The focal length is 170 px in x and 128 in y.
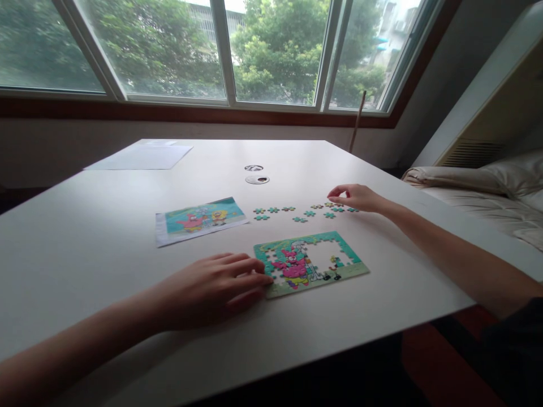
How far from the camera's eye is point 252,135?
1476 mm

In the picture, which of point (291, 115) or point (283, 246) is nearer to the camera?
point (283, 246)

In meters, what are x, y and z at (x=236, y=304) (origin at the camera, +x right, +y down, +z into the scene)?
(-0.036, 0.144, 0.197)

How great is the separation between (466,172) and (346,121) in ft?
3.648

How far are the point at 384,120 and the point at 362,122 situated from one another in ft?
0.952

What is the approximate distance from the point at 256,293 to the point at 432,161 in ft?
6.634

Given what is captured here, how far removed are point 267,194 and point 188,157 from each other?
0.624 m

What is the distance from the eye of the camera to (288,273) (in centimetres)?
24.3

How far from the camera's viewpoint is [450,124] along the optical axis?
1.274 m

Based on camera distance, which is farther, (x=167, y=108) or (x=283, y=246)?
(x=167, y=108)

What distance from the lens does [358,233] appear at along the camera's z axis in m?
0.308

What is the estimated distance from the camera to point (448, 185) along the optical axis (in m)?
1.144

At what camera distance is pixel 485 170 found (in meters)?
1.175

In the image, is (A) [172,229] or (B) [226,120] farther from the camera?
(B) [226,120]

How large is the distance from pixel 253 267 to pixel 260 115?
1506 millimetres

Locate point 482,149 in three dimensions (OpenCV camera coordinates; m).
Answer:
(1.887, -0.648, 1.308)

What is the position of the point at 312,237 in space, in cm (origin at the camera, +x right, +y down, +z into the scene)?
(7.3, 8.0, 30.1)

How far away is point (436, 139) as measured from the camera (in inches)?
54.57

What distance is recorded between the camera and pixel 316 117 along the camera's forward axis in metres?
1.439

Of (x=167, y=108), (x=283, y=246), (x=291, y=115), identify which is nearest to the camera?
(x=283, y=246)

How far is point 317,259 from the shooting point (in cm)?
26.1

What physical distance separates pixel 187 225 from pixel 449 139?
206.9cm

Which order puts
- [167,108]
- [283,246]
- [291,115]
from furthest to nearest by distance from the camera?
[291,115] → [167,108] → [283,246]
